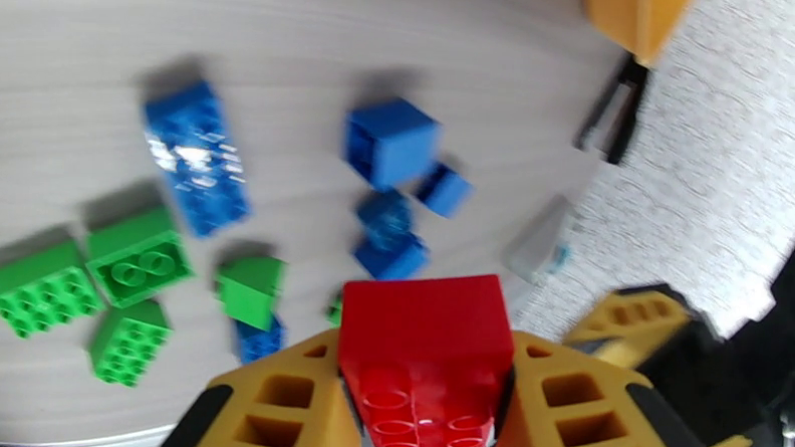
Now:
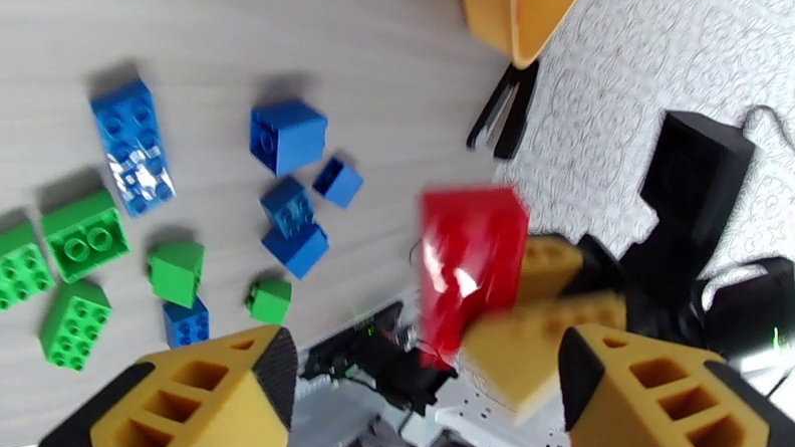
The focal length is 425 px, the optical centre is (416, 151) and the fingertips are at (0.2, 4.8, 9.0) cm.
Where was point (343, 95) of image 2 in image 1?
[454, 93]
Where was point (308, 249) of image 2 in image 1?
[403, 261]
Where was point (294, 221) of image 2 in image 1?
[389, 232]
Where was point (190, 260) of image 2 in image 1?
[266, 281]
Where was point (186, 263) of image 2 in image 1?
[262, 285]
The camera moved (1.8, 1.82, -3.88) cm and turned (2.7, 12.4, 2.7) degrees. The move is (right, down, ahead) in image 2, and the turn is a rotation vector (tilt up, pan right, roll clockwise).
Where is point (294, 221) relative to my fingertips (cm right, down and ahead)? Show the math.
In image 1: (389, 232)
Lens distortion: small
Without the rotation = (389, 232) rotated by (-2.7, -12.4, -2.7) degrees = (298, 260)
Disparity in y = 260 - 221 = 39 px
Pixels from centre = 260 - 151 = 109 px
Depth = (focal length * move down - pixels from centre * move ahead) / disparity = (425 * 1.82 - 109 * (-3.88)) / 39 = (773.5 - (-422.92)) / 39 = 1196.42 / 39 = 30.7 cm
Right of the camera ≈ -9.2 cm
Down from the camera ≈ 5.3 cm
Offset = (right, down, depth) - fingertips = (-9.2, 5.3, 30.7) - (0.2, 4.8, 9.0) = (-9.4, 0.5, 21.7) cm
Would closing now pinch that exact spot? no
